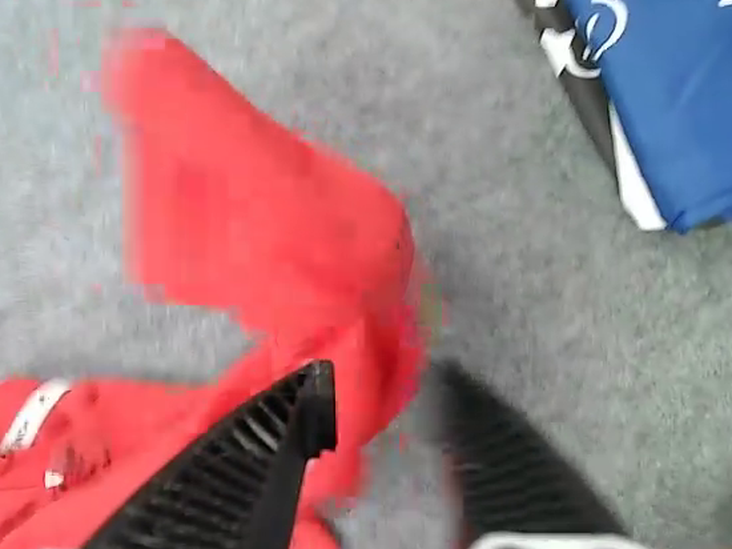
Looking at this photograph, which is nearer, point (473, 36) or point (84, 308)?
point (84, 308)

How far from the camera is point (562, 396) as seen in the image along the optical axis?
293 mm

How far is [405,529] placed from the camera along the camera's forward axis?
278mm

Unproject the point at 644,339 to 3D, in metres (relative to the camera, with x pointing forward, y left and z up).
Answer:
(0.301, -0.138, -0.032)

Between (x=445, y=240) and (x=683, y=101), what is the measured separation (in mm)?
118

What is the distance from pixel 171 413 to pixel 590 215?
22.3cm

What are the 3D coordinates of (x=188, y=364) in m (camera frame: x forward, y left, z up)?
(0.283, 0.083, -0.042)

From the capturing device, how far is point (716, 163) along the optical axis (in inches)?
9.71

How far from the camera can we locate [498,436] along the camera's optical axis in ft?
0.34

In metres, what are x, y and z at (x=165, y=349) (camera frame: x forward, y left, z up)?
(0.283, 0.094, -0.035)

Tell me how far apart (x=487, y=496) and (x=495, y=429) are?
20mm

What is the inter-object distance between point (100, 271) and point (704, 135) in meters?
0.27

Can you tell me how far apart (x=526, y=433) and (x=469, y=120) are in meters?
0.23

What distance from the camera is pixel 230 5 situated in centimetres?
31.7

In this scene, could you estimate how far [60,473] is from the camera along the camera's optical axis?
0.25m

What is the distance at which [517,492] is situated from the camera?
0.292 feet

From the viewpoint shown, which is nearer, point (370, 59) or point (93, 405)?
point (93, 405)

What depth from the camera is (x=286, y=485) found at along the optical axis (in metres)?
0.10

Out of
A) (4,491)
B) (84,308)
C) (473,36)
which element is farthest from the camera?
(473,36)

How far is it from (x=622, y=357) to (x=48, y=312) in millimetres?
274

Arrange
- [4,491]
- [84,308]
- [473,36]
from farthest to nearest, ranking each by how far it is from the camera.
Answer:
[473,36] → [84,308] → [4,491]

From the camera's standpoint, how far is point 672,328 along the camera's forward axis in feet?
0.99
